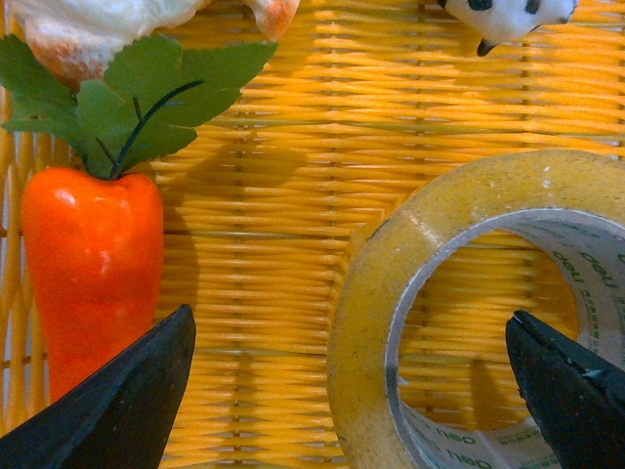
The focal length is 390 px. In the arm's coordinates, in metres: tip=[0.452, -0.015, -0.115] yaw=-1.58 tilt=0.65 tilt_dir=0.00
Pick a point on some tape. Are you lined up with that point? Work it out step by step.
Tape: at (376, 293)
Going straight down, the gripper lands at: (345, 321)
Offset right in the image ≈ 0.007 m
Offset up in the image ≈ 0.007 m
Image right, in the arm's axes = (cos(yaw), sin(yaw)) = (cos(-1.58), sin(-1.58)) = (-0.009, -1.000)
Image up, in the arm's axes = (-sin(yaw), cos(yaw)) = (1.000, -0.009)
Move = offset right × image right + offset up × image up = 0.007 × (-0.009, -1.000) + 0.007 × (1.000, -0.009) = (0.007, -0.007) m
New position = tip + move = (0.452, -0.015) + (0.007, -0.007) = (0.459, -0.022) m
Length of the move = √(0.007² + (-0.007)²) = 0.010 m
Lined up (within 0.02 m)? 0.010 < 0.02, so yes
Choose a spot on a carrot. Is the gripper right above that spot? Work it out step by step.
Carrot: at (94, 264)
Going straight down, the gripper lands at: (345, 321)
Offset right in the image ≈ -0.071 m
Offset up in the image ≈ 0.013 m
Image right, in the arm's axes = (cos(yaw), sin(yaw)) = (cos(-1.58), sin(-1.58)) = (-0.009, -1.000)
Image up, in the arm's axes = (-sin(yaw), cos(yaw)) = (1.000, -0.009)
Move = offset right × image right + offset up × image up = -0.071 × (-0.009, -1.000) + 0.013 × (1.000, -0.009) = (0.014, 0.071) m
New position = tip + move = (0.452, -0.015) + (0.014, 0.071) = (0.466, 0.056) m
Length of the move = √(0.014² + 0.071²) = 0.072 m
Lined up (within 0.02 m)? 0.072 ≥ 0.02, so no
